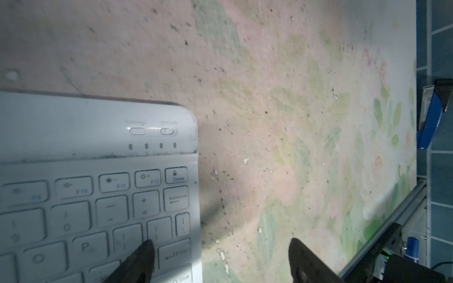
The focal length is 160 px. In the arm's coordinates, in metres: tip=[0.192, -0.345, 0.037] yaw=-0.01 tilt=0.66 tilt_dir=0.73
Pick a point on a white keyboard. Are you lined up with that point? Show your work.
White keyboard: at (85, 203)
Where the gripper would land if lowered vertically: (208, 220)
Offset right in the picture: about -0.067 m
Offset up in the picture: about 0.024 m
Picture right, in the arm's axes = (cos(yaw), sin(yaw)) = (cos(-0.01), sin(-0.01)) = (1.000, -0.010)
Picture up, in the arm's axes = (-sin(yaw), cos(yaw)) = (0.010, 1.000)
Move = offset right * picture right + offset up * picture up = -0.067 * (1.000, -0.010) + 0.024 * (0.010, 1.000) = (-0.067, 0.025) m
New position = tip + move = (0.192, -0.345) + (-0.067, 0.025) = (0.125, -0.320) m
Distance to move = sqrt((-0.067)^2 + 0.025^2) = 0.072 m
Lined up (within 0.02 m)? 0.072 >= 0.02, so no
